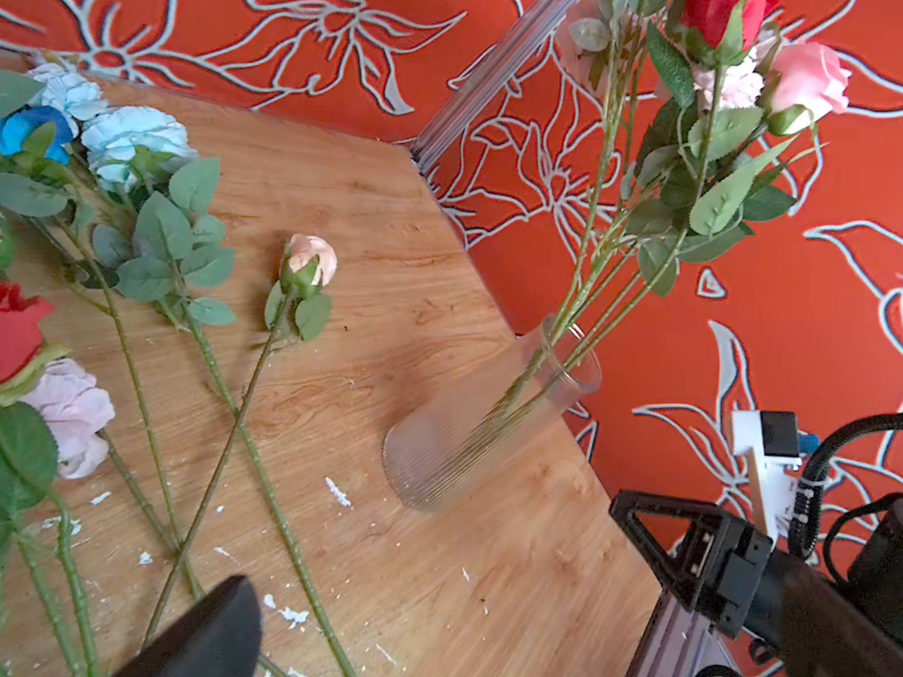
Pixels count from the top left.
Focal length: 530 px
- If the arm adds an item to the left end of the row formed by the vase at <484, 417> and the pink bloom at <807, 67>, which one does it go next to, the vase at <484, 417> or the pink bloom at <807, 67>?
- The vase
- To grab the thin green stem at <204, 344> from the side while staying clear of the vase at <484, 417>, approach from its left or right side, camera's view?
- Left
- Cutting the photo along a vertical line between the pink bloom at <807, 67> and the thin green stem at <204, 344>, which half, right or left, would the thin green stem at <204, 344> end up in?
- Left
